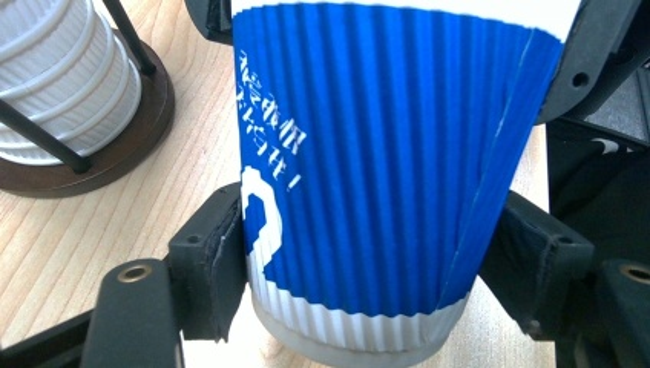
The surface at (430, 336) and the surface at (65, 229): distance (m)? 0.171m
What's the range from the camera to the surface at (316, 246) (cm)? 6.1cm
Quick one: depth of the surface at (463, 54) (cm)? 4.6cm
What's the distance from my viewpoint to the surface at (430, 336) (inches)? 2.7in
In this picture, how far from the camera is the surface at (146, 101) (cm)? 17.6cm
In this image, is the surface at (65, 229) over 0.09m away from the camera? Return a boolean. true
